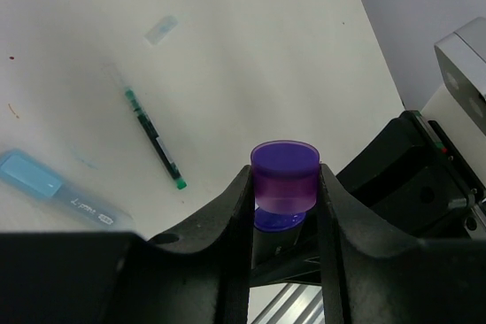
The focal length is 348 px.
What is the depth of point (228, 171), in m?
0.41
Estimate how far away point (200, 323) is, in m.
0.06
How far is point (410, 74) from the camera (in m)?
0.73
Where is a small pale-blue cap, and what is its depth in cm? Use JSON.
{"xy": [161, 30], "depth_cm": 37.9}
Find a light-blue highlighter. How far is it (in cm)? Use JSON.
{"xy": [49, 188], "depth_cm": 27.4}
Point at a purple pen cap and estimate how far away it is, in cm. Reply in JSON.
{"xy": [285, 175], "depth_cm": 12.9}
